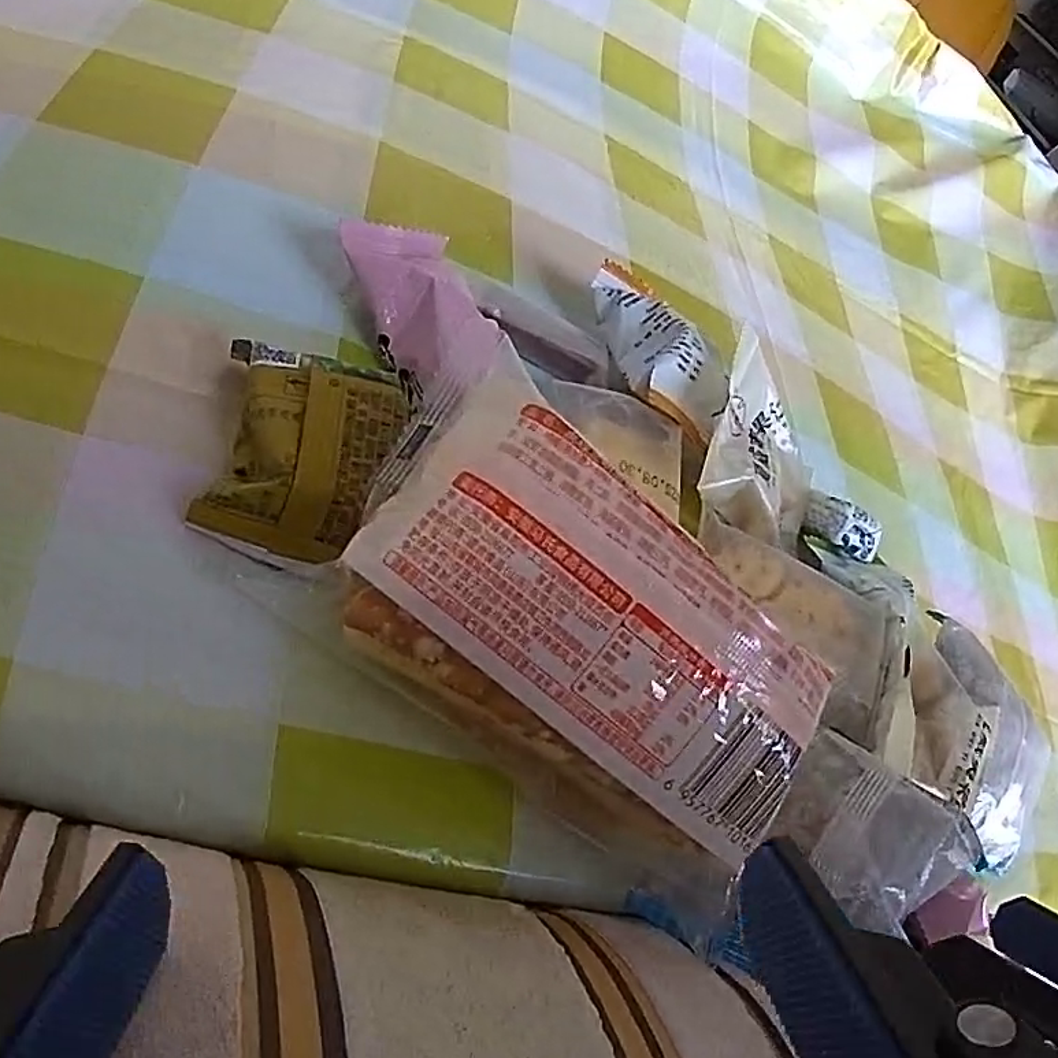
The Euclidean distance from the red-printed pastry packet at pixel (x=518, y=583) to the yellow packet at pixel (x=319, y=423) measures 6.3 centimetres.
From the viewpoint of this photo, the red-printed pastry packet at pixel (x=518, y=583) is 15.5 centimetres away.
The object referred to as the yellow packet at pixel (x=319, y=423) is roughly 4.9 centimetres long.
